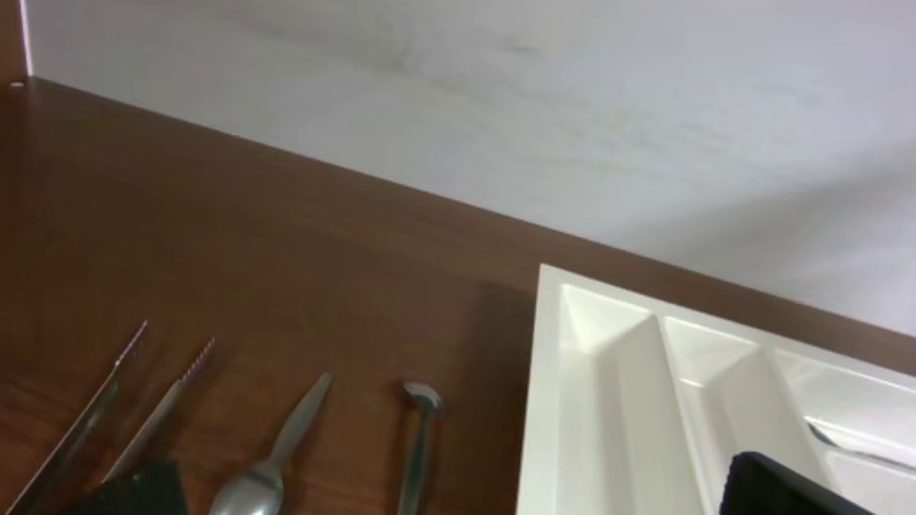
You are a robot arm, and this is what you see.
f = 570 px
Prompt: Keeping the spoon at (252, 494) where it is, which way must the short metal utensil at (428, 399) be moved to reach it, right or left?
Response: left

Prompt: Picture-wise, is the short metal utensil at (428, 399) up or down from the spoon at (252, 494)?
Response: up

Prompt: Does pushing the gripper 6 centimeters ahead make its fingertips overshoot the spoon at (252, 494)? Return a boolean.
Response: false

